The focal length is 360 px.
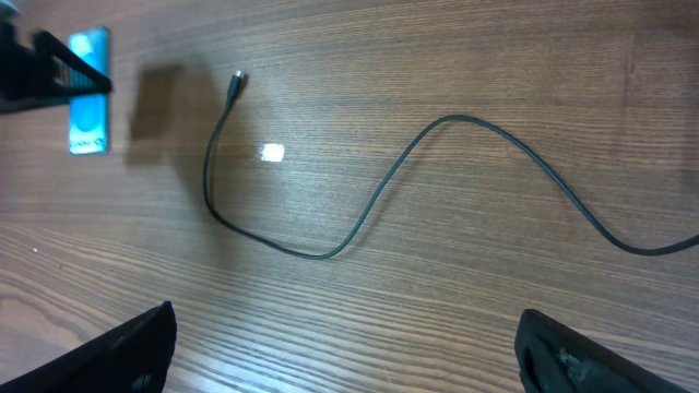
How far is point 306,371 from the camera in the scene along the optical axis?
330 mm

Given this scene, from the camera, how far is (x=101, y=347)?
0.069m

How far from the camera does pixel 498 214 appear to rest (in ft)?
0.928

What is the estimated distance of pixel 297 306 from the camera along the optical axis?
0.341 metres

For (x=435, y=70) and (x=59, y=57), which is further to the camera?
(x=59, y=57)

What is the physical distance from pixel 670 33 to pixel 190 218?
0.462 meters

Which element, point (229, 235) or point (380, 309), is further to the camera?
point (229, 235)

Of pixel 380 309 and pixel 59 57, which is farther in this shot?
pixel 59 57

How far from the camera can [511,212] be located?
279 millimetres

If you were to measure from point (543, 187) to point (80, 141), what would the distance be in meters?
0.491

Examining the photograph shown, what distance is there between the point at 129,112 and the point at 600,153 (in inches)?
20.79

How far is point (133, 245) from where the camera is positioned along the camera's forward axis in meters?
0.436

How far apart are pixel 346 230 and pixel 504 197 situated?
13.8 cm

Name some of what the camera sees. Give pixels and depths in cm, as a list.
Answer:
- phone (89,118): 40.9 cm

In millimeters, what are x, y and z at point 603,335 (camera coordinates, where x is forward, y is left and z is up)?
(248, -182, -99)

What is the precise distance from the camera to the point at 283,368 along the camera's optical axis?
0.339m

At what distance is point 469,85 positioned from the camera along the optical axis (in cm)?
30.4

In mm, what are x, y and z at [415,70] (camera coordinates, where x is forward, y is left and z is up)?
(324, -64, 115)
